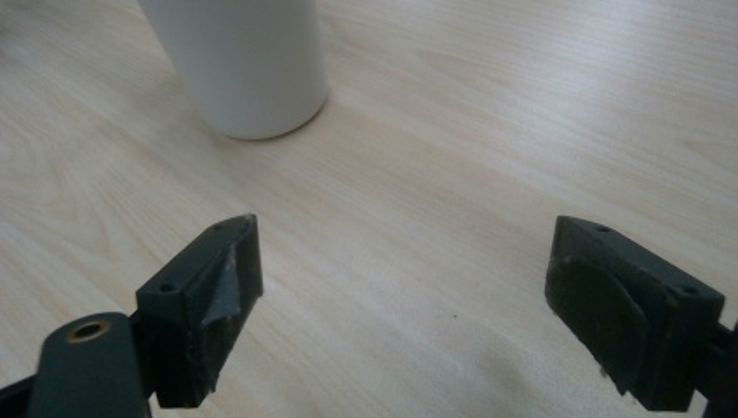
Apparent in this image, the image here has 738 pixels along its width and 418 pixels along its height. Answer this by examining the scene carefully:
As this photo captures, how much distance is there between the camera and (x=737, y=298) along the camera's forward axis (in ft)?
0.426

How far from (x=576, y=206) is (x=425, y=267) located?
70mm

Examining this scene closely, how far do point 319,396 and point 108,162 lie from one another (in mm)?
160

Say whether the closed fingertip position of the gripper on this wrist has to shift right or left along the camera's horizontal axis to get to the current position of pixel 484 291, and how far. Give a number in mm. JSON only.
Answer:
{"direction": "right", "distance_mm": 33}

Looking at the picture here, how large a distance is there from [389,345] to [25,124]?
9.50 inches

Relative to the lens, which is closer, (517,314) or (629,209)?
(517,314)

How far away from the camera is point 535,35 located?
0.232 m

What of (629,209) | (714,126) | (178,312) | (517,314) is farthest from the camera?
(714,126)

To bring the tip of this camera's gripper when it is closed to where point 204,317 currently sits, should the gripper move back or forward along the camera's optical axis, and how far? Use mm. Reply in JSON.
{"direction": "back", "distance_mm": 44}

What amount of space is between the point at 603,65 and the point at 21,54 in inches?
14.89

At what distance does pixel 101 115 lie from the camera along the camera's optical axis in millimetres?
215

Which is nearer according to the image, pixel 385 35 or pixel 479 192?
pixel 479 192

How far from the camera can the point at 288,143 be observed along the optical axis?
7.49 inches

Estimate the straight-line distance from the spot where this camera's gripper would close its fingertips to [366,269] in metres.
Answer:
0.039

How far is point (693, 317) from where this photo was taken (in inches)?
2.44

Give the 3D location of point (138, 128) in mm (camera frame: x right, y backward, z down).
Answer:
(-126, -206, -44)

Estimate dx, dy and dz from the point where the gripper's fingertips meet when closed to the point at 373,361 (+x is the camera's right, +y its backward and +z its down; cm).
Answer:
(-0.7, -1.3, 4.4)

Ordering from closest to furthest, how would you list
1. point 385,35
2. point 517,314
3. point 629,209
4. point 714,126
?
1. point 517,314
2. point 629,209
3. point 714,126
4. point 385,35

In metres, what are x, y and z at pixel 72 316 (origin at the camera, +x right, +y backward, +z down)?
(-0.112, -0.142, 0.041)

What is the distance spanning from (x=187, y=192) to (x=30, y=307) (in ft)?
0.236

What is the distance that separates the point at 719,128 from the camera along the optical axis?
0.579 ft

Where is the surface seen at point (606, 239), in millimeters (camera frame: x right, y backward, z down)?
(50, -79, 6)

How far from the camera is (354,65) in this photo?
0.226 m

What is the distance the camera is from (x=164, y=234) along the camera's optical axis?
16.2 cm

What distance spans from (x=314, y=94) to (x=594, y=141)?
0.450 feet

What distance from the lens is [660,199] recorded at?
0.511ft

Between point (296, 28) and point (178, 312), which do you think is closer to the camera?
point (178, 312)
